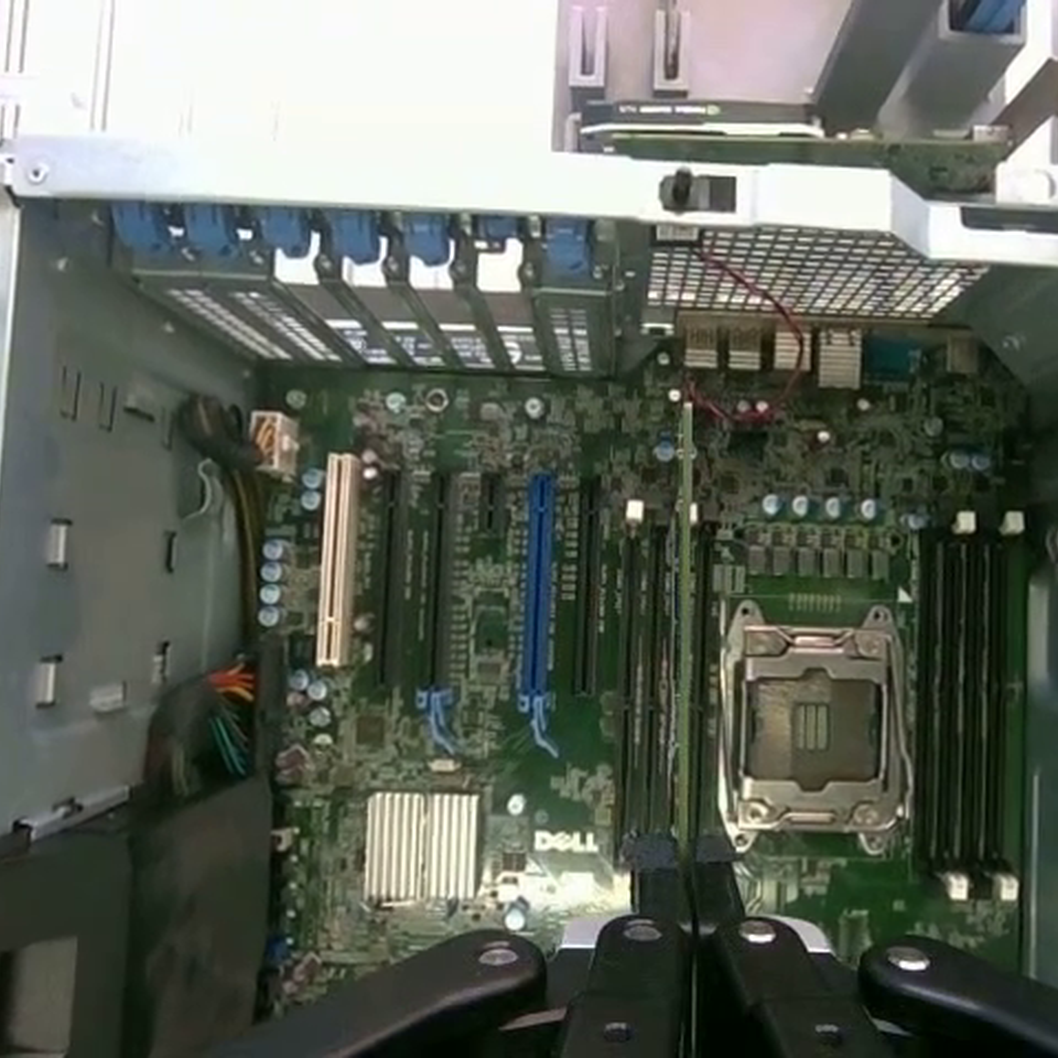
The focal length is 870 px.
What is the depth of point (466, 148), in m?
0.219
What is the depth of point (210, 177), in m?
0.216
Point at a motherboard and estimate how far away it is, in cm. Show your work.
Pixel: (499, 717)
Opposite edges: (287, 681), (1020, 657)
Span in pixels = √((1020 − 287)² + (681 − 657)²) = 733 px
Real span ≈ 30.4 cm
Depth = focal length × real span / span in pixels = 870 × 30.4 / 733 = 36.1 cm
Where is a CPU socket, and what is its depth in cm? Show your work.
Pixel: (812, 754)
Opposite edges: (812, 832), (817, 629)
Span in pixels = √((817 − 812)² + (832 − 629)²) = 203 px
Real span ≈ 8.3 cm
Depth = focal length × real span / span in pixels = 870 × 8.3 / 203 = 35.6 cm
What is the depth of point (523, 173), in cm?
21.9
